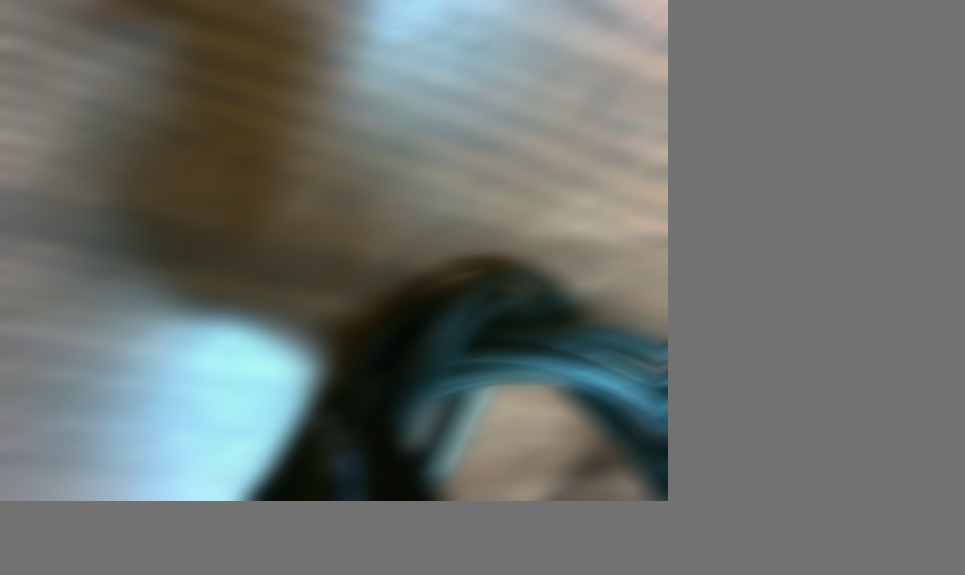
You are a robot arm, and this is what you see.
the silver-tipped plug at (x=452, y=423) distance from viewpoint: 11.0cm.
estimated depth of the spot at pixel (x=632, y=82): 8.6cm.
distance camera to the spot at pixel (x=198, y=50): 7.8cm.
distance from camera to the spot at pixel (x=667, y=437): 10.5cm.
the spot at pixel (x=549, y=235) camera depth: 9.8cm.
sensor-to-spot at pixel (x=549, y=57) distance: 8.3cm.
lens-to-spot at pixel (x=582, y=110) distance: 8.8cm.
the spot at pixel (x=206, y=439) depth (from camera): 11.1cm.
